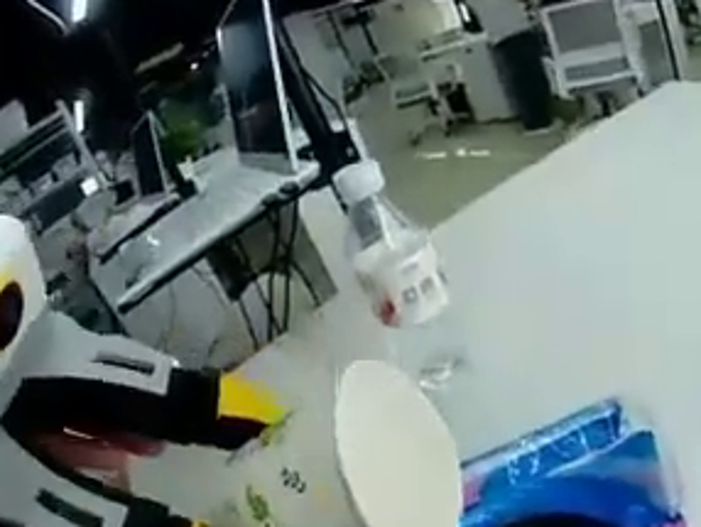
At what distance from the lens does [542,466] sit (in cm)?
23.3

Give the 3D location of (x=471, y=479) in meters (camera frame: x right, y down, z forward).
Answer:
(0.066, 0.118, 0.262)

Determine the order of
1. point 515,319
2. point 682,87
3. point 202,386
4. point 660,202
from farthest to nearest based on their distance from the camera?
point 682,87 → point 660,202 → point 515,319 → point 202,386

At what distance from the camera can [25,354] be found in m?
0.169

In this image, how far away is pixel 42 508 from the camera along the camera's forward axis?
0.136m

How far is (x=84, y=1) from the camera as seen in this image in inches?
131.88

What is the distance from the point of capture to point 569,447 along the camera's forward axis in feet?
0.803

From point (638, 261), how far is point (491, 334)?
0.157 m

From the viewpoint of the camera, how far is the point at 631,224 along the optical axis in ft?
1.581

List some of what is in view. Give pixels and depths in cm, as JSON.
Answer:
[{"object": "bottle", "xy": [393, 263], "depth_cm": 34.3}, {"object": "blue packet", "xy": [547, 501], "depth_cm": 21.5}, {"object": "cup", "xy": [341, 471], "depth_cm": 13.8}]

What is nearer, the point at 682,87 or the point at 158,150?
the point at 682,87

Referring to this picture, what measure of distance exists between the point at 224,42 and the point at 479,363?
0.638 m

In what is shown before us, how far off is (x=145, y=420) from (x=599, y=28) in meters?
2.916

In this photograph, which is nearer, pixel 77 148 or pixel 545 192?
pixel 545 192

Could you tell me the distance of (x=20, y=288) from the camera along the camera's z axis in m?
0.146

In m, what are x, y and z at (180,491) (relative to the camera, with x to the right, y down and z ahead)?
(-0.155, 0.195, 0.408)

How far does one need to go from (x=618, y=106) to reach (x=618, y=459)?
3.234m

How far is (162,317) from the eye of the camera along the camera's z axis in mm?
1715
